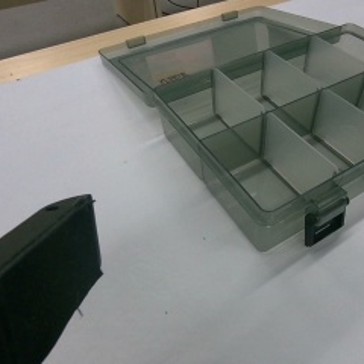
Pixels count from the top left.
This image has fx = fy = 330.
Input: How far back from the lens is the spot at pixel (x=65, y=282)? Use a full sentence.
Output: The distance from the camera to the spot at pixel (x=65, y=282) is 74 millimetres.
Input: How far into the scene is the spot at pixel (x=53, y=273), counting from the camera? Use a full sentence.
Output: The spot at pixel (x=53, y=273) lies at roughly 70 millimetres from the camera.
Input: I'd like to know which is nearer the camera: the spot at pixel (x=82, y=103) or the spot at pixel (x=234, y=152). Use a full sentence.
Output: Of the spot at pixel (x=82, y=103) and the spot at pixel (x=234, y=152), the one in front from the camera's view is the spot at pixel (x=234, y=152).
